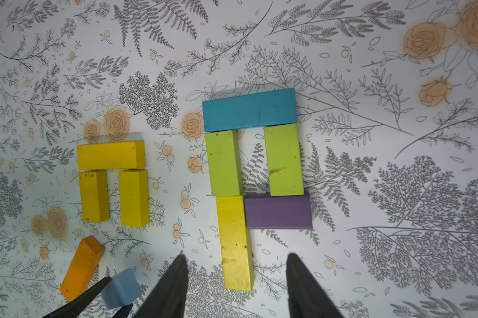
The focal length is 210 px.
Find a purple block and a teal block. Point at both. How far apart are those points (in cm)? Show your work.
Purple block: pixel (277, 211), depth ≈ 19.1 cm
Teal block: pixel (248, 109), depth ≈ 19.4 cm
Difference in the image plane ≈ 9.1 cm
Depth difference = 19.4 - 19.1 = 0.3 cm
Distance = √(difference in the image plane² + depth difference²) = √(9.1² + 0.3²) = 9.1 cm
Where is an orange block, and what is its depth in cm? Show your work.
Position in the image: (82, 267)
Edges: (67, 299), (96, 239)
Size in the image = √((96 - 67)² + (299 - 239)²) = 67 px
Actual size ≈ 8.9 cm
Distance from the camera = focal length × actual size / size in the image = 210 × 8.9 / 67 = 27.9 cm
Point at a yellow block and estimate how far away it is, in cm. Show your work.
Position in the image: (236, 242)
Edges: (230, 196), (240, 290)
Size in the image = √((240 - 230)² + (290 - 196)²) = 95 px
Actual size ≈ 8.8 cm
Distance from the camera = focal length × actual size / size in the image = 210 × 8.8 / 95 = 19.5 cm
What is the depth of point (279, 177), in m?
0.188
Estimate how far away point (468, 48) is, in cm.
15.7
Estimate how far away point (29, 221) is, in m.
0.317
